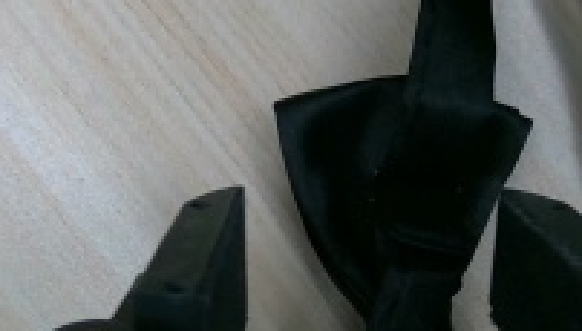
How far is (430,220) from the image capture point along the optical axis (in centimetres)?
9.1

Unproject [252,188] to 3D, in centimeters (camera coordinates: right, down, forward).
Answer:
(-0.8, 0.5, 12.5)

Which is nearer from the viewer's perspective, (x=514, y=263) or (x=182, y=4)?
(x=514, y=263)

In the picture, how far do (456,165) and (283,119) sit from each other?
3.4 centimetres

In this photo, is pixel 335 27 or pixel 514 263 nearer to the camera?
pixel 514 263

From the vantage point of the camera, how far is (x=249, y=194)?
0.125 m

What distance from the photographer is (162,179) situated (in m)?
0.125

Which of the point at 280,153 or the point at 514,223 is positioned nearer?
the point at 514,223

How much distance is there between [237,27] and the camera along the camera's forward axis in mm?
125

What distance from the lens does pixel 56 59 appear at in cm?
12.6

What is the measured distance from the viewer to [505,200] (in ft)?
0.304

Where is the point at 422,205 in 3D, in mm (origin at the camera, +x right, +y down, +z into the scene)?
(19, 6, 92)

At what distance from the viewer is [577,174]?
124mm

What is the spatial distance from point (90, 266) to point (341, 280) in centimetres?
5.0

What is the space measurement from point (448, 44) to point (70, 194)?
78mm

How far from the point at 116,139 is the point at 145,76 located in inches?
0.54

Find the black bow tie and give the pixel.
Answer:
(404, 179)

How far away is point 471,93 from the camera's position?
0.295ft
